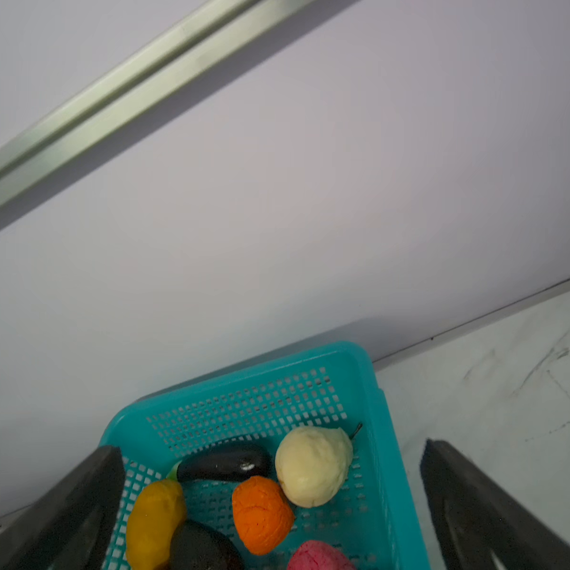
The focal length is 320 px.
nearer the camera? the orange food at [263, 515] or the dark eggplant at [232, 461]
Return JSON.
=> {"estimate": "orange food"}
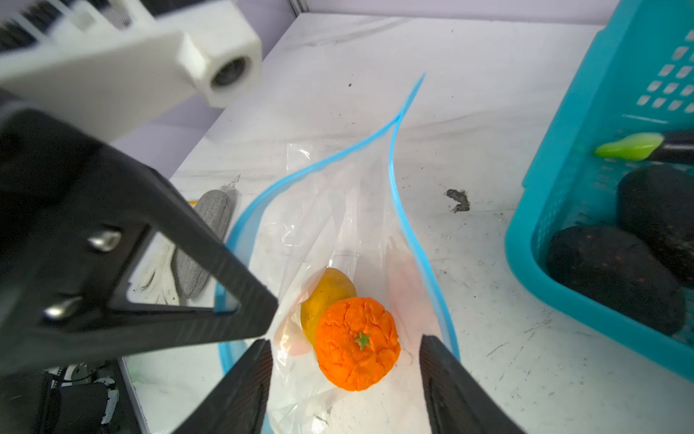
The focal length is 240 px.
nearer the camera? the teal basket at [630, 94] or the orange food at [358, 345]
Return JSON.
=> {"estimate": "orange food"}
